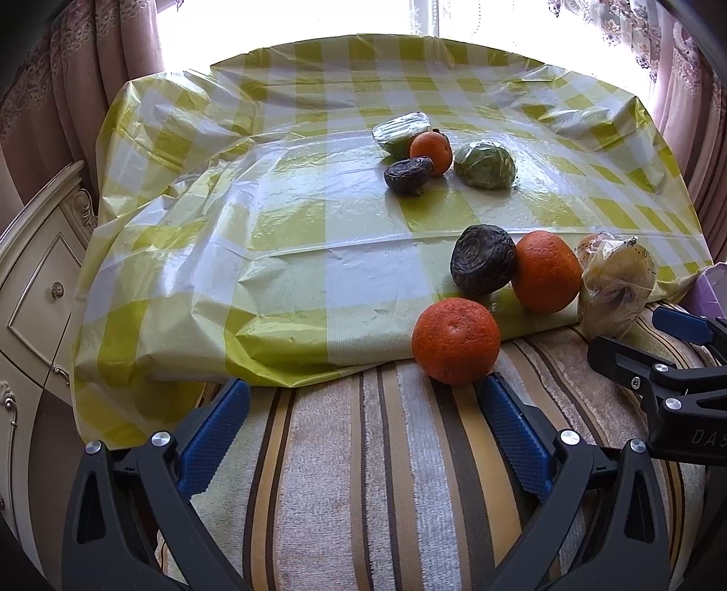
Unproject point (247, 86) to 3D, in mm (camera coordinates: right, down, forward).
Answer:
(-232, -423, 392)

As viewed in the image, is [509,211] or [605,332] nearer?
[605,332]

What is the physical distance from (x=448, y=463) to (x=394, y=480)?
2.1 cm

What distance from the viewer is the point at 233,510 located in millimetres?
78

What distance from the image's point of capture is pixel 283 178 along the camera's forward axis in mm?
250

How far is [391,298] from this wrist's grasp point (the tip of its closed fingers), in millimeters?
44

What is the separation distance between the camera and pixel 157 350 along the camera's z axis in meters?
0.109

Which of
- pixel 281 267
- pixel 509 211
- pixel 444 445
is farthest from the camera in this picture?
pixel 509 211

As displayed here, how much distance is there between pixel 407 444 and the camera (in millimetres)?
98

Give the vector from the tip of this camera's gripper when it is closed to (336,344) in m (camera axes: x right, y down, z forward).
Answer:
(-0.014, -0.014, 0.004)

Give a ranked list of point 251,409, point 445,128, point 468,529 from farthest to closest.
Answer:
point 445,128 > point 251,409 > point 468,529

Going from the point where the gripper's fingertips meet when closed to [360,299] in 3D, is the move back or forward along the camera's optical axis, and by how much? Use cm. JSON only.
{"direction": "forward", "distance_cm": 2.1}

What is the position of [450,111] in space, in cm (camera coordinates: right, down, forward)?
(15.4, -34.4, 40.5)

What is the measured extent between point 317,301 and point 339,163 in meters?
0.180

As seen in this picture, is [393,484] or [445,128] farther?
[445,128]

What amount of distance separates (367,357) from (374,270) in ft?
0.181

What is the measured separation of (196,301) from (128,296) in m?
0.060

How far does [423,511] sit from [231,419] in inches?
3.05

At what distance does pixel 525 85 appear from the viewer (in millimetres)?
409

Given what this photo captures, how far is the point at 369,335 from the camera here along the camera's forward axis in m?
0.137

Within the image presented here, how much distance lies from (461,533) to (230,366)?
0.118 metres

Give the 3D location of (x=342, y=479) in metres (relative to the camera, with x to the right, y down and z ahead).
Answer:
(-0.009, 0.067, 0.090)

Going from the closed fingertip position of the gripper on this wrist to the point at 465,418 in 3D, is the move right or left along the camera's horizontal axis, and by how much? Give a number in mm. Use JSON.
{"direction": "right", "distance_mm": 42}

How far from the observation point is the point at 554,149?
0.313m

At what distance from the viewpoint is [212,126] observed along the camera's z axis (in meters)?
0.323

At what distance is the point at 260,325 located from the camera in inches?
5.62

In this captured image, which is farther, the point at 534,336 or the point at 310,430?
the point at 534,336
